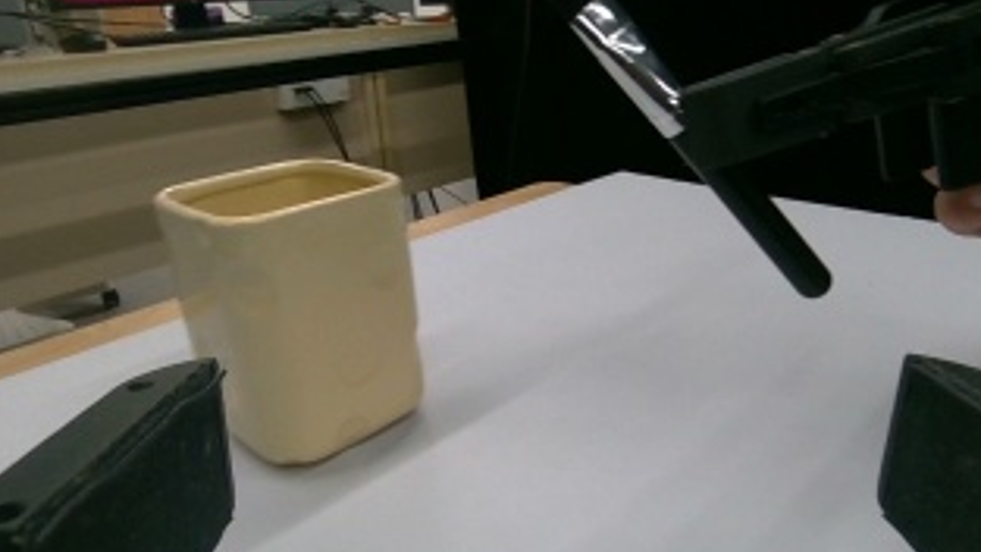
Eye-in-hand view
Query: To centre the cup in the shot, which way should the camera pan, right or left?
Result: Left
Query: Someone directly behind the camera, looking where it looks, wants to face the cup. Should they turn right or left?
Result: Left
